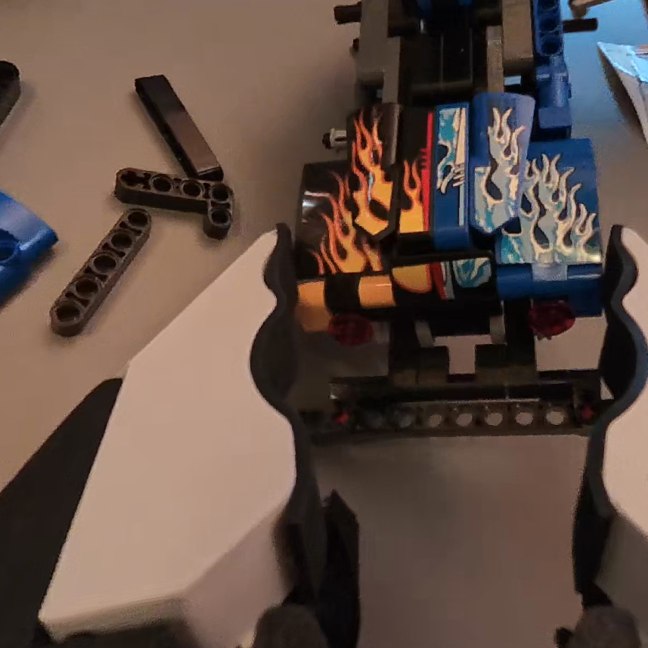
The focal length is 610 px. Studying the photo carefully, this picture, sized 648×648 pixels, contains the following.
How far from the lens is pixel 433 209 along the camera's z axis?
130 mm

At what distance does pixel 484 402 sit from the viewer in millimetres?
158

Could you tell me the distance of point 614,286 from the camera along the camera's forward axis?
0.113 metres

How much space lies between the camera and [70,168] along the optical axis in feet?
0.620

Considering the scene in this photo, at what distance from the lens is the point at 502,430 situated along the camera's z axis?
0.153 metres

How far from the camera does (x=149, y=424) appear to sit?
0.089 metres

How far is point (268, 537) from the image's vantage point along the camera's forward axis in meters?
0.072

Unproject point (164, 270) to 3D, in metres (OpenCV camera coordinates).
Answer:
(-0.042, -0.016, 0.187)

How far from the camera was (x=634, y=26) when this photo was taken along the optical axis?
328 mm

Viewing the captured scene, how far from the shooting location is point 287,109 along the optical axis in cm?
22.1
